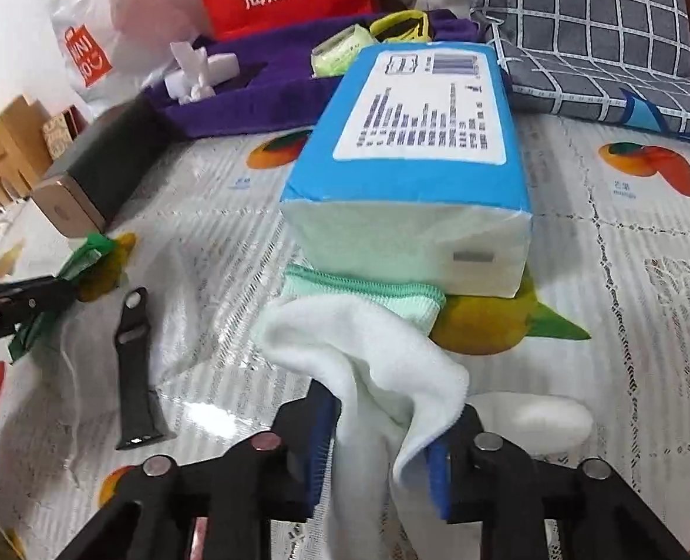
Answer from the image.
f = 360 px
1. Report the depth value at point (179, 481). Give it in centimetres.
6.7
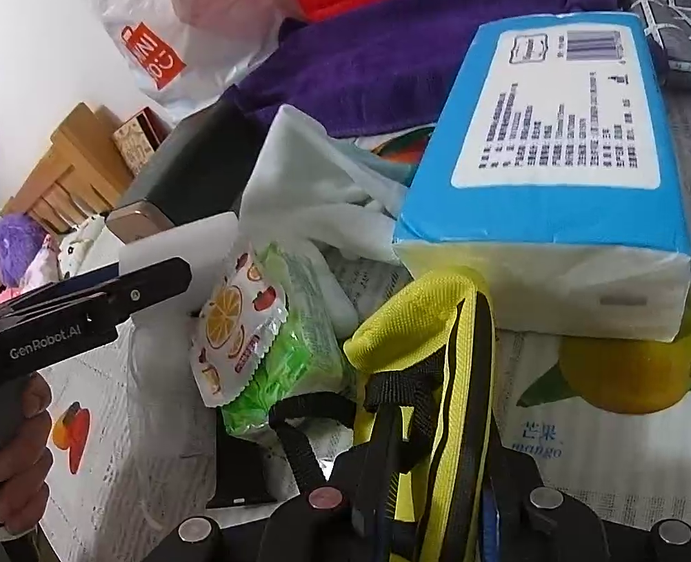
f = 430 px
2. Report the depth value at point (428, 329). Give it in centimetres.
12.3
